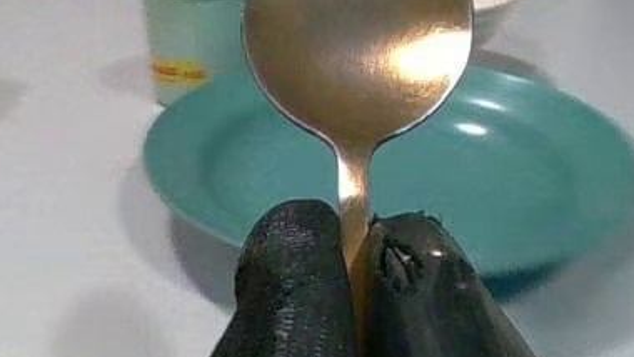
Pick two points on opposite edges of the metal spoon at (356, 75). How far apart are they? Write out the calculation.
Actual size ≈ 3.8 cm
Edge pixels: (243, 24), (436, 111)
Size in pixels = sqrt((436 - 243)^2 + (111 - 24)^2) = 212 px
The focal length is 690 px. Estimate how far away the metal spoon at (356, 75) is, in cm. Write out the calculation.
Depth = focal length * actual size / size in pixels = 690 * 3.8 / 212 = 12.4 cm
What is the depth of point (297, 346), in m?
0.064
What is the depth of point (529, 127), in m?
0.368
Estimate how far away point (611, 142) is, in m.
0.330
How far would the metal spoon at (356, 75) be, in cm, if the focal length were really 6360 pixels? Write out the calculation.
Depth = focal length * actual size / size in pixels = 6360 * 3.8 / 212 = 114.0 cm
